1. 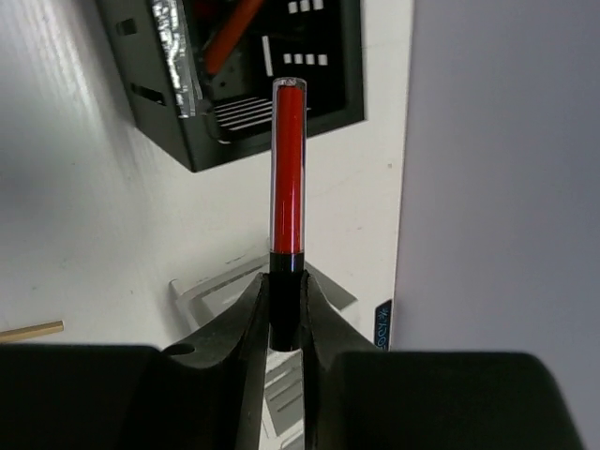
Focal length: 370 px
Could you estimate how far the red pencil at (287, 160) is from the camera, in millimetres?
139 mm
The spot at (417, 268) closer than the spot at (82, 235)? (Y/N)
N
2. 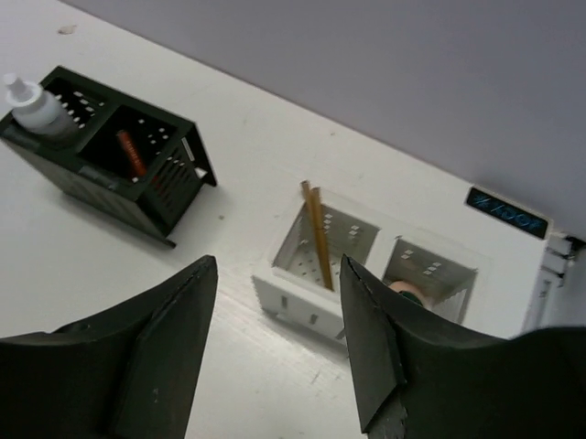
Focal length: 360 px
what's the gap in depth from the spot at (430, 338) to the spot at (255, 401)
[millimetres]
319 mm
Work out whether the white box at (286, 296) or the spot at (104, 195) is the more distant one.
The spot at (104, 195)
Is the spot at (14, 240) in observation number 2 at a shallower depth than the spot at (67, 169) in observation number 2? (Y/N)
N
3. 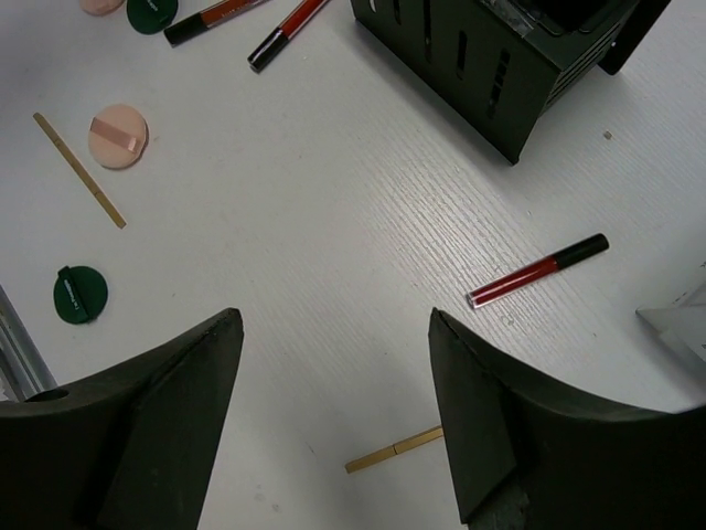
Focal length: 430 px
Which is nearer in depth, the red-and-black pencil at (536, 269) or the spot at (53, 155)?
The red-and-black pencil at (536, 269)
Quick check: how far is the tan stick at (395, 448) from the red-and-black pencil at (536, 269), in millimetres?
167 mm
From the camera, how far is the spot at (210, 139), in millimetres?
380 mm
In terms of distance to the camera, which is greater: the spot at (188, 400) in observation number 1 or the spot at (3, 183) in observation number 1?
The spot at (3, 183) in observation number 1
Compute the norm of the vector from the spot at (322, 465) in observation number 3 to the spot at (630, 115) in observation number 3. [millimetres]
351 mm
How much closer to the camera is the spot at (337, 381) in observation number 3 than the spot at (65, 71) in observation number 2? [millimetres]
72 mm
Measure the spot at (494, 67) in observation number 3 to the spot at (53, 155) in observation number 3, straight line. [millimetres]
403 mm
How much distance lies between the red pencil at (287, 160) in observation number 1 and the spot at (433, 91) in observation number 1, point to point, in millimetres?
304 mm
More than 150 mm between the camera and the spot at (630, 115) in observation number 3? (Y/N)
Y
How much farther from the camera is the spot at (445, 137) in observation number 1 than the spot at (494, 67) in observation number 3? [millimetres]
138 mm
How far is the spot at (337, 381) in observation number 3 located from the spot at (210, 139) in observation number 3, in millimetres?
236 mm
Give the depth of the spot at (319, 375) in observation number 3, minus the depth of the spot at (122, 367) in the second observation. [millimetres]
270 mm
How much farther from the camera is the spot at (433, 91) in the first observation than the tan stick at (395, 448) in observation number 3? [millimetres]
61 mm
